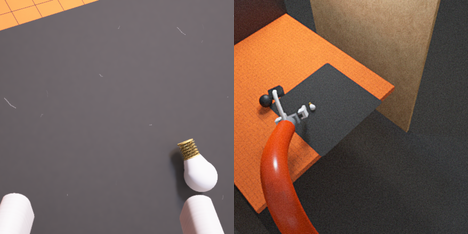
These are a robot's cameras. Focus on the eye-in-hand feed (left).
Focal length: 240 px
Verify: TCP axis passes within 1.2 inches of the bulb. Nope
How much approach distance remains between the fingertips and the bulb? 1.5 inches
